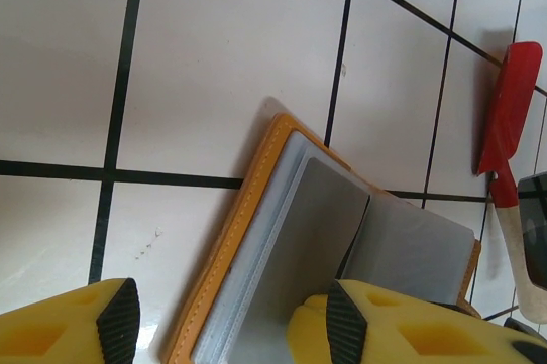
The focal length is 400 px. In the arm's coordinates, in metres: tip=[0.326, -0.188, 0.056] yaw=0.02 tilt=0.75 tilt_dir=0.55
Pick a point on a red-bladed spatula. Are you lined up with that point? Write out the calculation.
Red-bladed spatula: at (519, 72)
Going straight down, the gripper lands at: (141, 244)
Gap right in the picture ≈ 0.272 m
Gap up in the picture ≈ 0.071 m
Picture right, in the arm's axes = (cos(yaw), sin(yaw)) = (cos(0.02), sin(0.02)) = (1.000, 0.020)
Picture up, in the arm's axes = (-sin(yaw), cos(yaw)) = (-0.020, 1.000)
Move = gap right × picture right + gap up × picture up = 0.272 × (1.000, 0.020) + 0.071 × (-0.020, 1.000) = (0.271, 0.076) m
New position = tip + move = (0.326, -0.188) + (0.271, 0.076) = (0.597, -0.112) m
Distance to move = √(0.271² + 0.076²) = 0.281 m
Lined up (within 0.02 m)? 0.281 ≥ 0.02, so no
